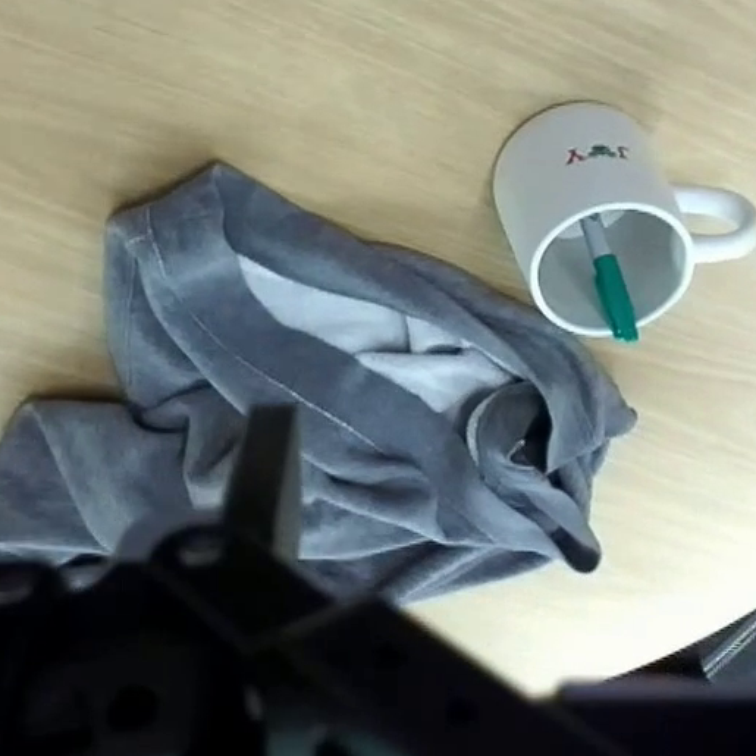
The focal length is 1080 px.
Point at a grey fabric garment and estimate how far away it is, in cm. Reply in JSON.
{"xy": [463, 411], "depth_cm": 73.4}
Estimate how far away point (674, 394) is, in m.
0.768
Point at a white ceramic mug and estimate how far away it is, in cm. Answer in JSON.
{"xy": [580, 169], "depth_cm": 56.5}
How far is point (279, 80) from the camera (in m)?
0.600
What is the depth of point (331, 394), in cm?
68.8
